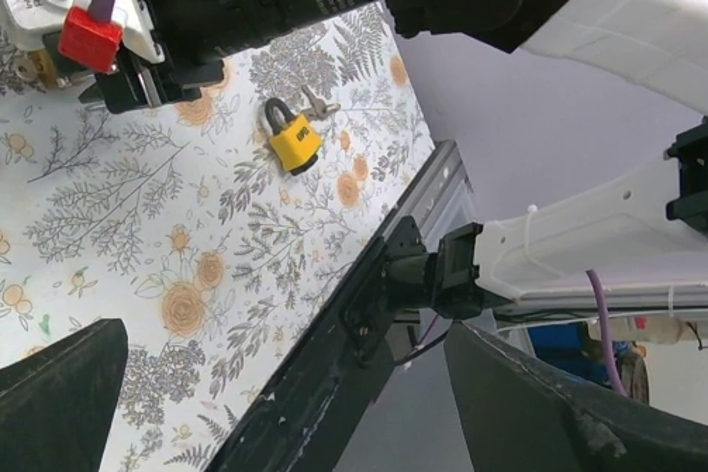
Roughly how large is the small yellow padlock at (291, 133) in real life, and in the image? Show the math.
Physical size ~ 7.1 cm
Endpoints: (271, 99), (310, 166)
Size in the image = sqrt((310 - 271)**2 + (166 - 99)**2) = 78 px
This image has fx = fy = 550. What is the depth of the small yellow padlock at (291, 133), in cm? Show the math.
Distance from the camera = focal length * physical size / size in the image = 550 * 7.1 / 78 = 50.1 cm
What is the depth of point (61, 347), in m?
0.118
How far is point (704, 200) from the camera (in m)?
0.341
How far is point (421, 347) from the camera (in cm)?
70.0
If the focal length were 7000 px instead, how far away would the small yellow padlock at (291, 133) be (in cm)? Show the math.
Distance from the camera = focal length * physical size / size in the image = 7000 * 7.1 / 78 = 637.2 cm
